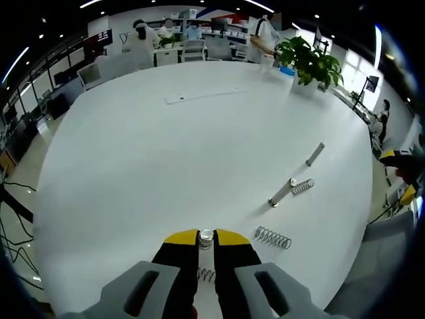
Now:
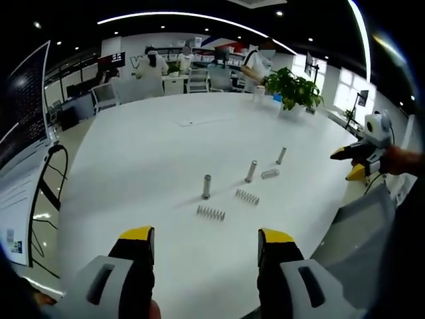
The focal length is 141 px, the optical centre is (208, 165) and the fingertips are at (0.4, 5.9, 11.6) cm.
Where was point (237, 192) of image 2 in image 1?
[258, 231]
